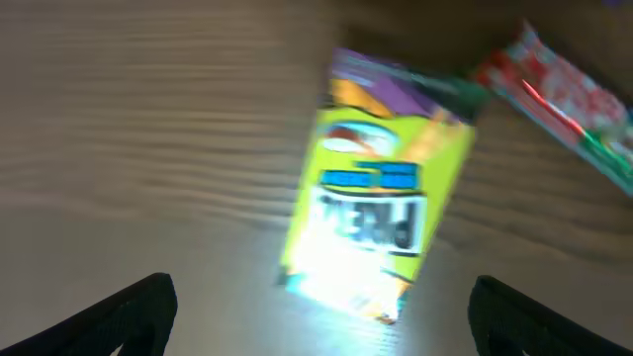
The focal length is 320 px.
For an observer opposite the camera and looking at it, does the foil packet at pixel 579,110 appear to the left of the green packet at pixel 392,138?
yes
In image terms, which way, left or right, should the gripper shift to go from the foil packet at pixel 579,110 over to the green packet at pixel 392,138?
left
